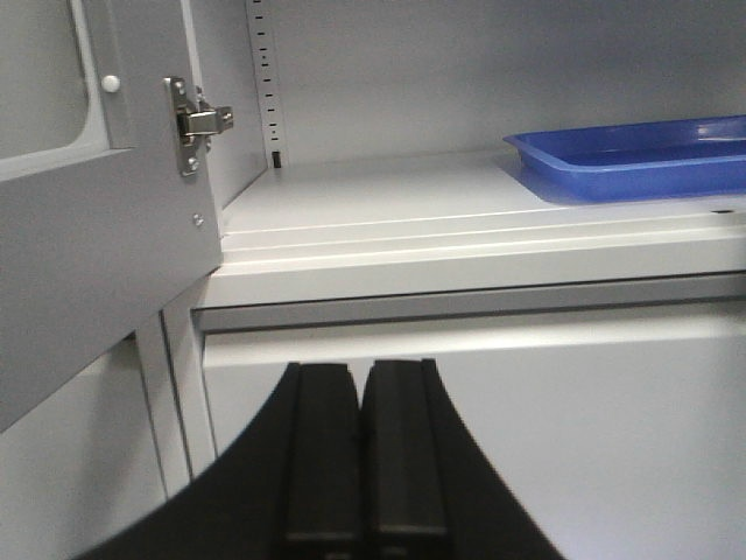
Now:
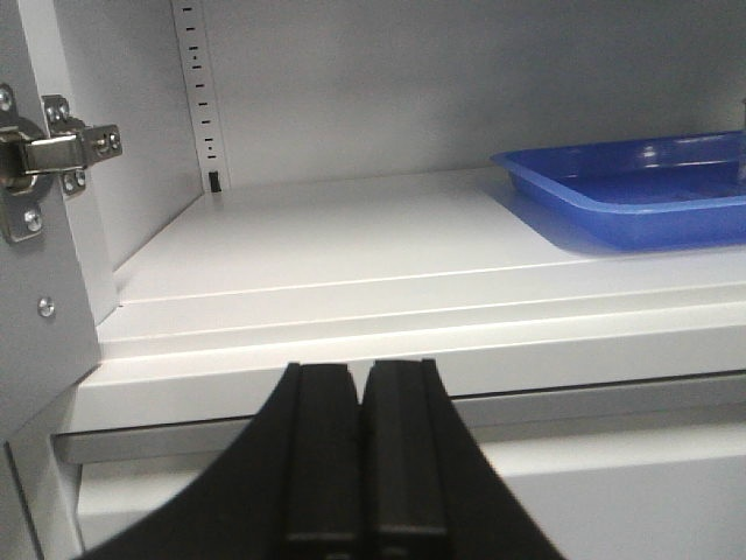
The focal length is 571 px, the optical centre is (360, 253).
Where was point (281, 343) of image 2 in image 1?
[341, 255]
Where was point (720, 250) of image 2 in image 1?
[664, 201]
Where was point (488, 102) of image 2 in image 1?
[507, 94]
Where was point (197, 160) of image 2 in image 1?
[263, 142]
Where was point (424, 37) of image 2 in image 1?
[452, 40]
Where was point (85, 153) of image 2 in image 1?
[219, 123]
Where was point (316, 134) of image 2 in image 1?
[360, 121]
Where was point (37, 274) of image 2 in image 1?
[192, 198]
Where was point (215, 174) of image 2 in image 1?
[277, 153]
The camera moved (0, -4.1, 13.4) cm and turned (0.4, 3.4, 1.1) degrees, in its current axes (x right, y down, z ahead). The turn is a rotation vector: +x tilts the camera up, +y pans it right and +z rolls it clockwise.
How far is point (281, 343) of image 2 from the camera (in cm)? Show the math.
In image 1: (341, 255)
Lens distortion: small
Corrected for the turn = (341, 255) rotated by (-0.4, -3.4, -1.1) degrees = (307, 260)
Parallax in y = 260 − 343 = -83 px
Pixels from centre = 260 − 253 = 7 px
Depth = (focal length × move down − pixels from centre × move ahead) ÷ parallax = (571 × (-4.1) − 7 × 13.4) ÷ (-83) = (-2341.1 − 93.8) ÷ (-83) = -2434.9 ÷ (-83) = 29.3 cm
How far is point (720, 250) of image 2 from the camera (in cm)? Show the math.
In image 1: (664, 201)
Lens distortion: small
Corrected for the turn = (664, 201) rotated by (-0.4, -3.4, -1.1) degrees = (621, 201)
Parallax in x = 621 − 720 = -99 px
Pixels from centre = 621 − 360 = 261 px
Depth = (focal length × move right − pixels from centre × move ahead) ÷ parallax = (571 × 0 − 261 × 13.4) ÷ (-99) = (0 − 3497.4) ÷ (-99) = -3497.4 ÷ (-99) = 35.3 cm
